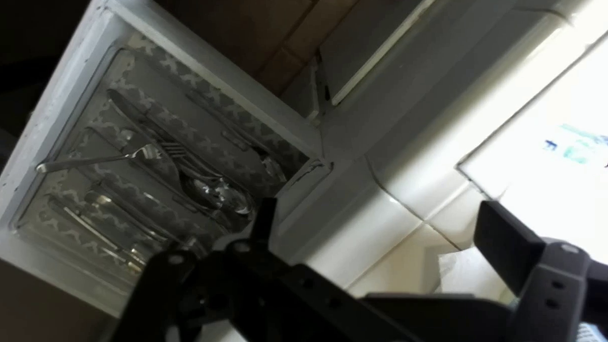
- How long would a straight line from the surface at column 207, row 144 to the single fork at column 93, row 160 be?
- Just about 16.4cm.
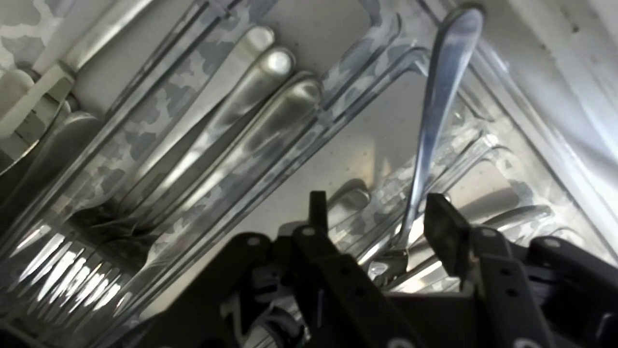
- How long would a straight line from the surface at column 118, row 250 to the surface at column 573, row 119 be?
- Just about 21.4cm.
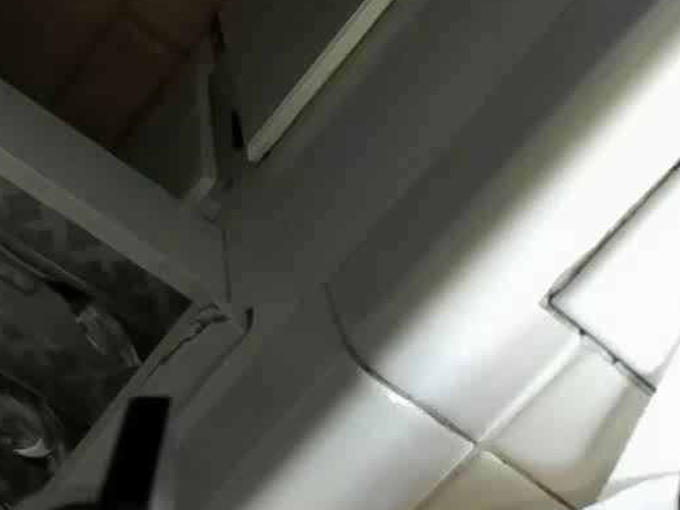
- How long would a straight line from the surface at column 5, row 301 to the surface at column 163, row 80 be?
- Just about 89.7cm.
